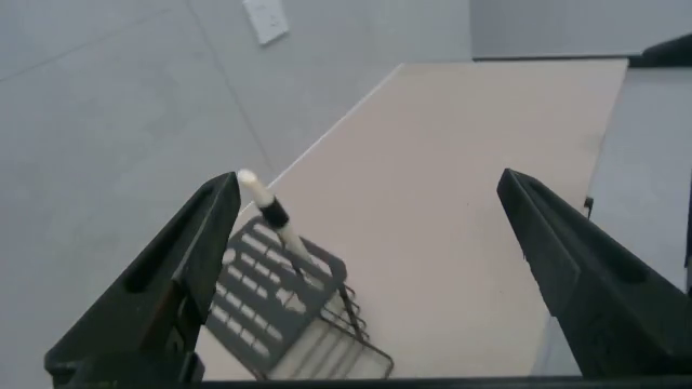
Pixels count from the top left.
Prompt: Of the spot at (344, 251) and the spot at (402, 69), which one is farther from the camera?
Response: the spot at (402, 69)

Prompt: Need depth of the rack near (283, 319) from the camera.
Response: 0.287 m

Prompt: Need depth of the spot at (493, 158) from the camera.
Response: 0.706 m

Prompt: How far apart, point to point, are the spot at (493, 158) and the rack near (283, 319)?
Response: 0.575 m

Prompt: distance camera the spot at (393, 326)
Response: 0.477 m

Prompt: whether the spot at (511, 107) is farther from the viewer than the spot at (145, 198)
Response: yes

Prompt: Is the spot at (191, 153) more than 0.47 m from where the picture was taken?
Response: yes

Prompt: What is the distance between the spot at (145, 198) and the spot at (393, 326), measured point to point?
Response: 0.471 m

